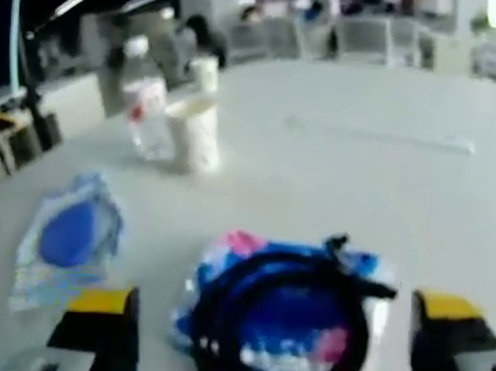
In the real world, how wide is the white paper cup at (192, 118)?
I'd say 2.1 in.

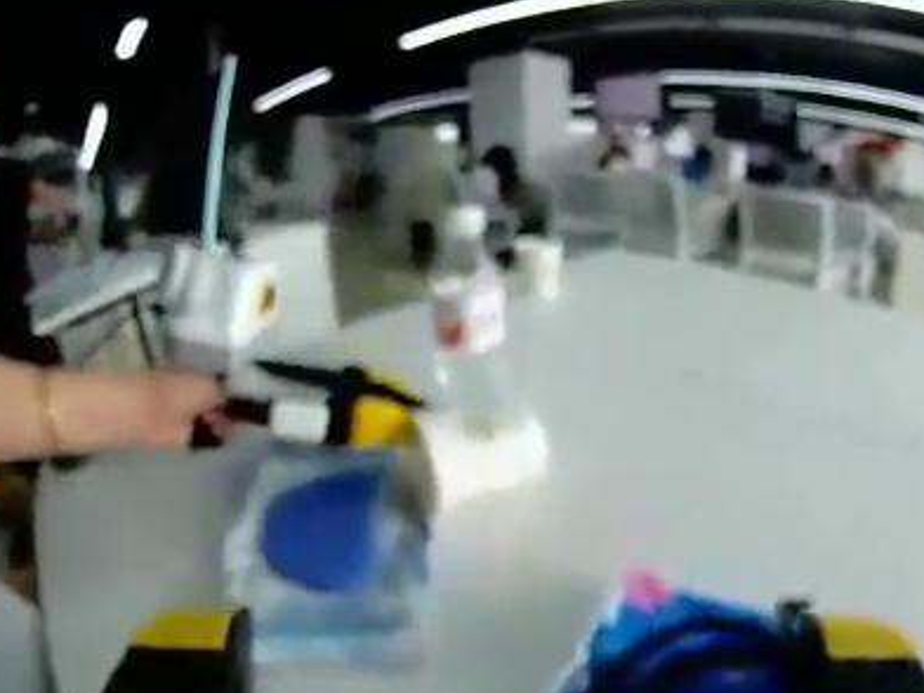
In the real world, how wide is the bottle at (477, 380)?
I'd say 2.3 in.

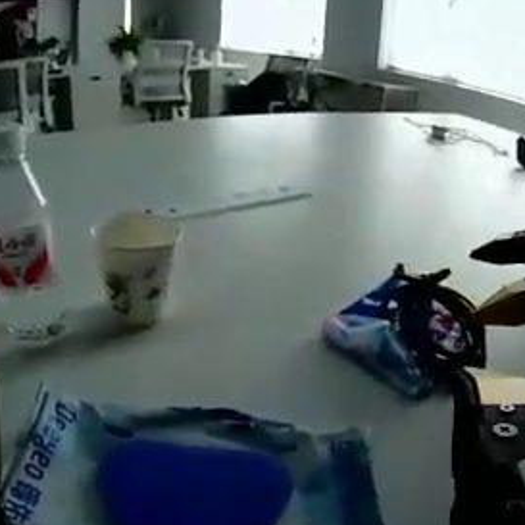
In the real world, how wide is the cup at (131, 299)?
I'd say 2.2 in.

